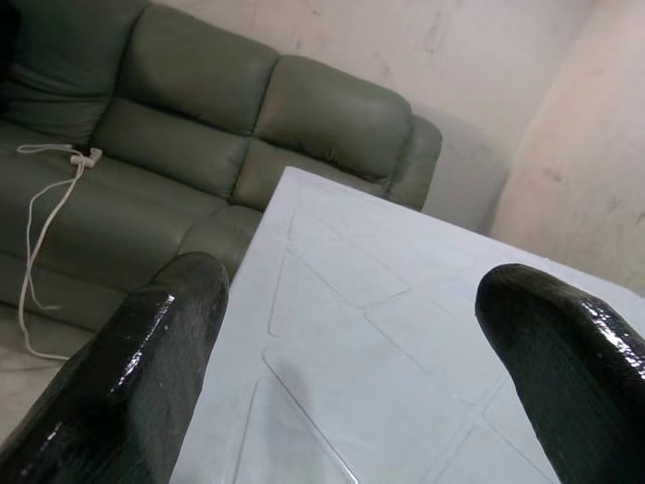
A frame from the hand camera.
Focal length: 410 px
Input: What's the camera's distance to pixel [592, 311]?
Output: Pixel [592, 311] sits about 7.0 cm away.
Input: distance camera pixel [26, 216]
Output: About 87.2 cm.
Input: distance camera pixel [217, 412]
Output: Depth: 18.5 cm.
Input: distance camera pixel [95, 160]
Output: 112.0 cm, roughly.
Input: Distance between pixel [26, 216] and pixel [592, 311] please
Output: Somewhere around 106.7 cm.
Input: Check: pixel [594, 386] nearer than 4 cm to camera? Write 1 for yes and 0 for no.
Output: 0
